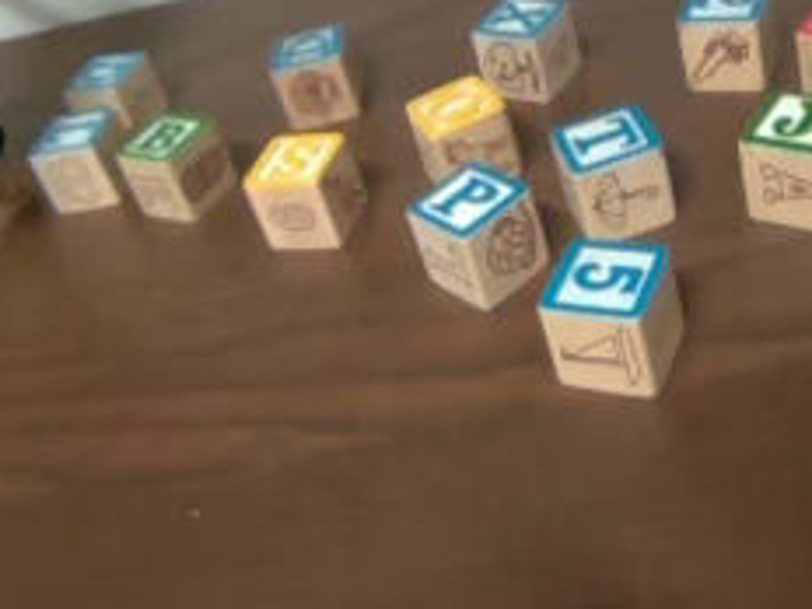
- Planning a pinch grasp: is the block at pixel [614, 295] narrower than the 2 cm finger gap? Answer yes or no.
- no
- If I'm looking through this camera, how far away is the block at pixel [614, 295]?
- 30.3 cm
